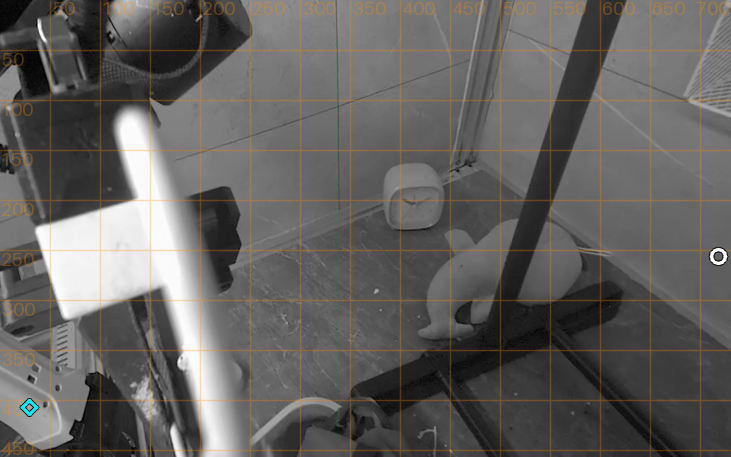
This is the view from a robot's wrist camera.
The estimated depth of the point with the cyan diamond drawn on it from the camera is 315 millimeters.
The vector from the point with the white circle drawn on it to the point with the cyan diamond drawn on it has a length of 788 millimeters.
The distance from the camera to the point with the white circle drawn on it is 641 millimeters.
